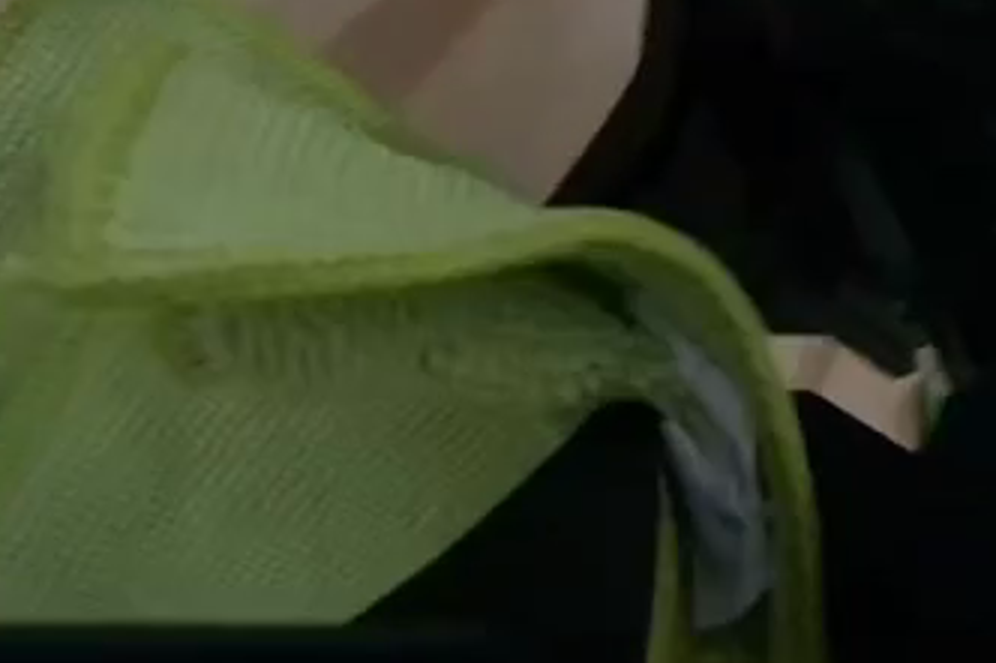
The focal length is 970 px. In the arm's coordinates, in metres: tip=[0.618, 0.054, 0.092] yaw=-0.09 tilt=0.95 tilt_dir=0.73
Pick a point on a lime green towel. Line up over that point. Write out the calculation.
Lime green towel: pixel (181, 358)
Where the gripper would land: (372, 485)
Gap right in the image ≈ -0.037 m
Gap up in the image ≈ 0.015 m
Image right, in the arm's axes = (cos(yaw), sin(yaw)) = (cos(-0.09), sin(-0.09)) = (0.996, -0.090)
Image up, in the arm's axes = (-sin(yaw), cos(yaw)) = (0.090, 0.996)
Move = gap right * image right + gap up * image up = -0.037 * (0.996, -0.090) + 0.015 * (0.090, 0.996) = (-0.036, 0.018) m
Target = tip + move = (0.618, 0.054) + (-0.036, 0.018) = (0.582, 0.072) m
Distance to move = sqrt((-0.036)^2 + 0.018^2) = 0.040 m
Lined up before the move (within 0.02 m)? 0.040 >= 0.02, so no
